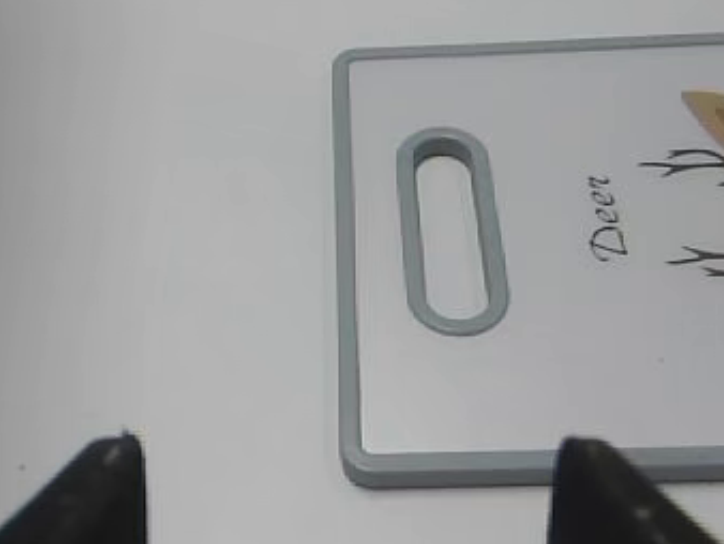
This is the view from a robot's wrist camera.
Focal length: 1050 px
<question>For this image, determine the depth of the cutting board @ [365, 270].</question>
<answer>43 centimetres</answer>
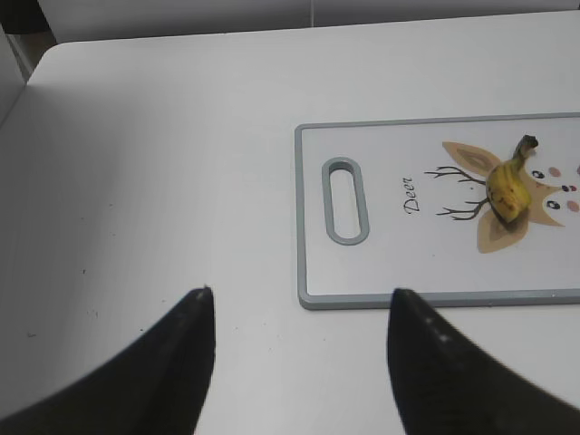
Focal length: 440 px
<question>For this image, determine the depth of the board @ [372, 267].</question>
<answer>39 centimetres</answer>
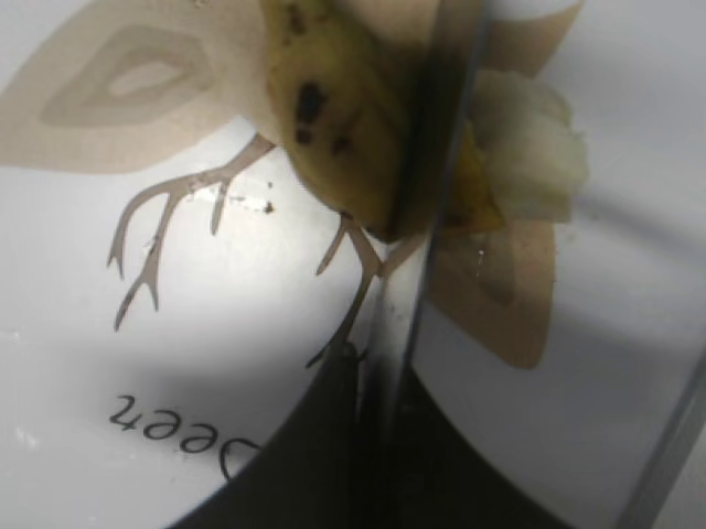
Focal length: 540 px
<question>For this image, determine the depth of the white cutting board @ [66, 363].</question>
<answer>12 centimetres</answer>
